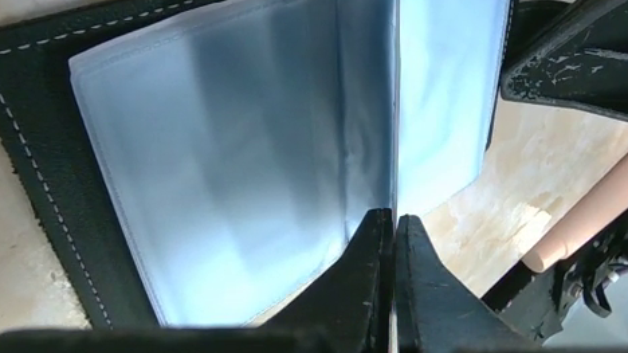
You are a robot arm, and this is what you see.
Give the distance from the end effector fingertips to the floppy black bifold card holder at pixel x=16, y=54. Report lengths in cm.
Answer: ~9.0 cm
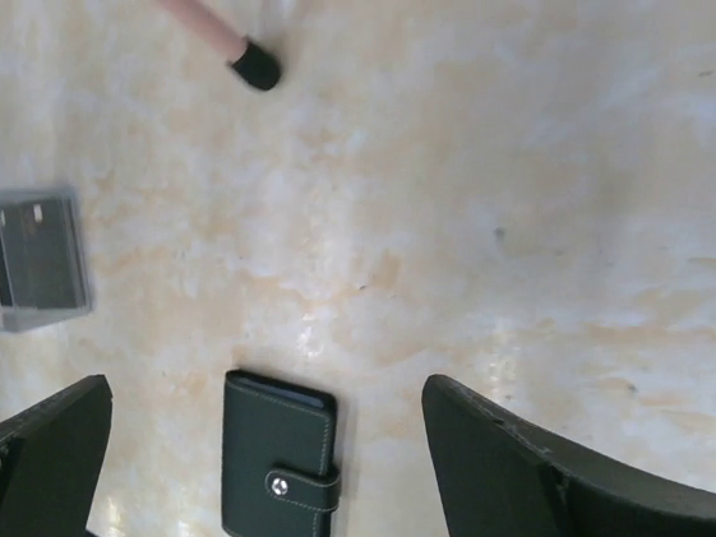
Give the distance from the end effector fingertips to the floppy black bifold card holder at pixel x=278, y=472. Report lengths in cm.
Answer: ~18.3 cm
